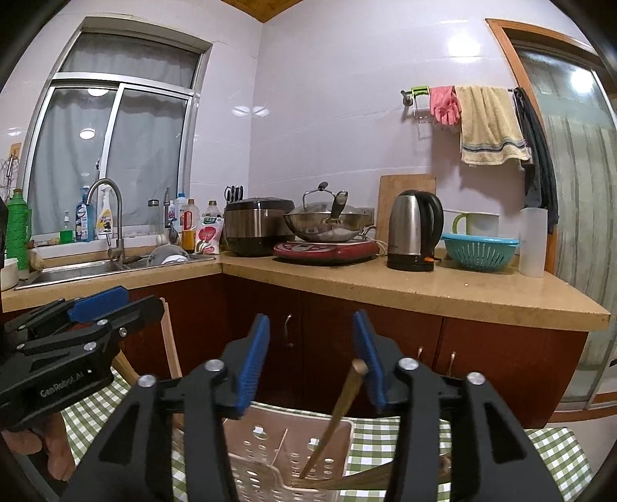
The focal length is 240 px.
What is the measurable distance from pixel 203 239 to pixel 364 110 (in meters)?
1.019

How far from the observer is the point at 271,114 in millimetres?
1372

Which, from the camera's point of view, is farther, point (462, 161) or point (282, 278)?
point (462, 161)

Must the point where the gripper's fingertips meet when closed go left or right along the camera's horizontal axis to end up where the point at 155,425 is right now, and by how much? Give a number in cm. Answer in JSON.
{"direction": "left", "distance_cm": 5.2}

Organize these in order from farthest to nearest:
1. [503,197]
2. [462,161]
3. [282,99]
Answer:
[282,99] > [462,161] > [503,197]

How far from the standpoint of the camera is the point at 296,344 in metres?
0.646

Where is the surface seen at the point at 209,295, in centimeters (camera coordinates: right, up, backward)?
(-35.9, -12.3, -78.9)

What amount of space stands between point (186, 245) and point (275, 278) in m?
0.659

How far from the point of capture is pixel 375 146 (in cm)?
99.7

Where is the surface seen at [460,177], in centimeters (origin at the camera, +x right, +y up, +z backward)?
(61.8, 34.0, -78.8)

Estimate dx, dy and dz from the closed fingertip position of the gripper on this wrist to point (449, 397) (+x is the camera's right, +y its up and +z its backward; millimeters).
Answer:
(49, -13, 64)

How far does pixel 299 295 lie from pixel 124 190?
1.265 m

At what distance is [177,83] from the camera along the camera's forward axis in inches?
44.57

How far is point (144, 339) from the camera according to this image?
0.573 m

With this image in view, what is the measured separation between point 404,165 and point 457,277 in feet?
2.010

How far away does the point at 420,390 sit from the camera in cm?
6.4

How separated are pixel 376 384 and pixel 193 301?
789mm

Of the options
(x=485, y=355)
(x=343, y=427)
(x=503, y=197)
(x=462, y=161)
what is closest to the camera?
(x=343, y=427)

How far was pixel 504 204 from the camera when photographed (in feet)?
2.247

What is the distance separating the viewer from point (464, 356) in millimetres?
377

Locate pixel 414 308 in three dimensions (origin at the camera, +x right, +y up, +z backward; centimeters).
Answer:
(20.3, -9.3, -42.4)

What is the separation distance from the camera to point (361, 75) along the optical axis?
95.9cm

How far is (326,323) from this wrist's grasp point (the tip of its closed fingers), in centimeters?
46.1

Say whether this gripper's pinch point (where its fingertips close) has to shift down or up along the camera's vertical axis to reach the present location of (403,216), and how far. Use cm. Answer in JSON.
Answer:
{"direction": "up", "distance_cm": 16.4}

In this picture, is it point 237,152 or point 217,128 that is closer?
point 217,128

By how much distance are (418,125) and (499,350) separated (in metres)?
0.949

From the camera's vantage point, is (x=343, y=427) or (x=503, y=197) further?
(x=503, y=197)
